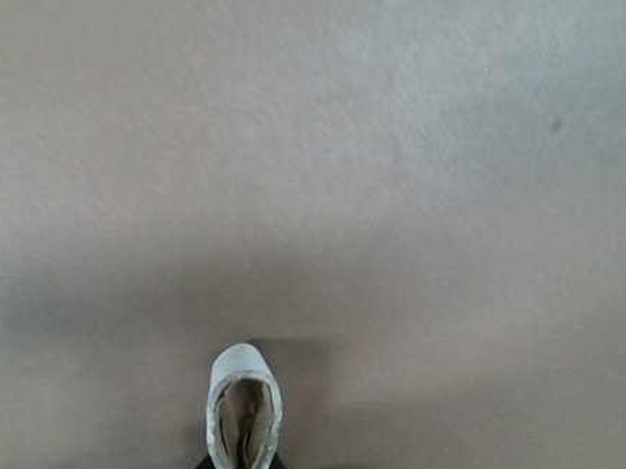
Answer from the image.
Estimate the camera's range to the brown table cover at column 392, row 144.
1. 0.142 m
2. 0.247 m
1. 0.142 m
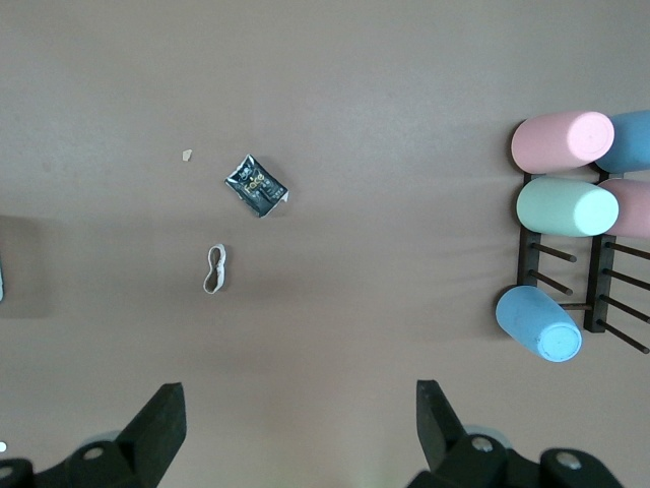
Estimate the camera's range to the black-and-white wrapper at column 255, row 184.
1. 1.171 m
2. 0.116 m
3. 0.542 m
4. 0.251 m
3. 0.542 m
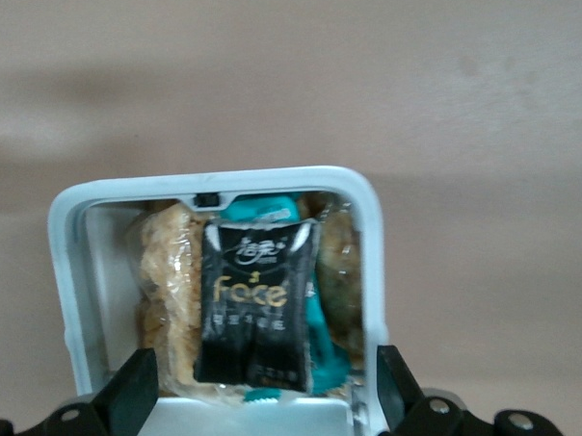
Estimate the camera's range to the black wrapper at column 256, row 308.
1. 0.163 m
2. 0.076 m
1. 0.163 m
